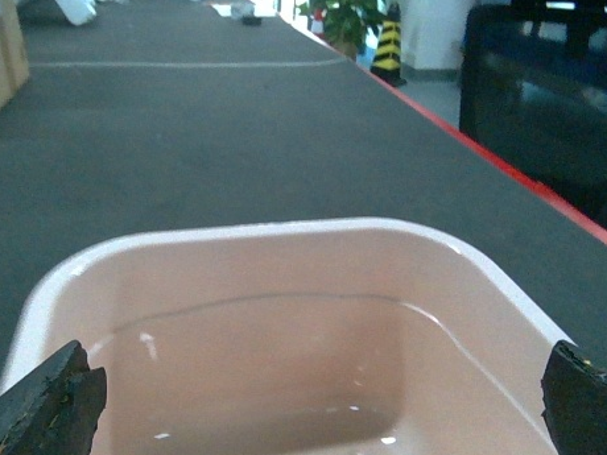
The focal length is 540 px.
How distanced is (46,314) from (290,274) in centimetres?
13.3

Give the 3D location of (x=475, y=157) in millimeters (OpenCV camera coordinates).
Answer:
(267, -109, 851)

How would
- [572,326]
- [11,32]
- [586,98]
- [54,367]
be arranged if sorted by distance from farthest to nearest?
[586,98], [11,32], [572,326], [54,367]

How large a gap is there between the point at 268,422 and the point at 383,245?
5.44 inches

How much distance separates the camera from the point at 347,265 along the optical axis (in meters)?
0.311

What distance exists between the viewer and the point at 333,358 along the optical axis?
0.337 m

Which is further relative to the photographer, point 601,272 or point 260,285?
point 601,272

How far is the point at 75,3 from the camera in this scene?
1.543 metres

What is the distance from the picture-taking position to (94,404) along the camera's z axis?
0.309 feet

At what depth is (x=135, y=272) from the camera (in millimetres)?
282

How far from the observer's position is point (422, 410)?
33.1 centimetres

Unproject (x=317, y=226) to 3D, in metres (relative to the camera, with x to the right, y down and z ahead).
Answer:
(0.007, -0.001, 0.299)

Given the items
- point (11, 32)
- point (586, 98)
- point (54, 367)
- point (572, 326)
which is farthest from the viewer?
point (586, 98)

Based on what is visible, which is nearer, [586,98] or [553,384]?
[553,384]

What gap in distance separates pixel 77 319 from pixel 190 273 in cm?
6.5

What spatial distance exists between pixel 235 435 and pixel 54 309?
156 millimetres

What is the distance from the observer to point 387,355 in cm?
34.1

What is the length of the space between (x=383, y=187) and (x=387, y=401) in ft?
1.377

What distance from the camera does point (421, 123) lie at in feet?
3.186

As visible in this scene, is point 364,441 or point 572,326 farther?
point 572,326

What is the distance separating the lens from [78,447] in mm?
87

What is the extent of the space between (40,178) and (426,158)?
556mm

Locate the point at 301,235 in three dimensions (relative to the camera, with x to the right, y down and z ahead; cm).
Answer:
(-0.2, 0.4, 29.8)
